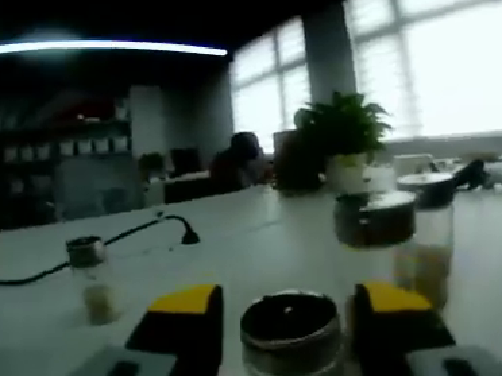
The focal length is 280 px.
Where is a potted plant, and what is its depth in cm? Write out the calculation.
Position in the image: (344, 128)
Opposite edges: (322, 155), (381, 121)
Apparent size = sqrt((381 - 322)^2 + (155 - 121)^2) = 68 px
Real size: about 26.3 cm
Depth = focal length * real size / apparent size = 280 * 26.3 / 68 = 108.3 cm
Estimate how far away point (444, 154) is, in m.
2.215
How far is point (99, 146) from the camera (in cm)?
412.6
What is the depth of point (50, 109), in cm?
357.9
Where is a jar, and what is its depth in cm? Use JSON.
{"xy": [87, 252], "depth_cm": 21.8}
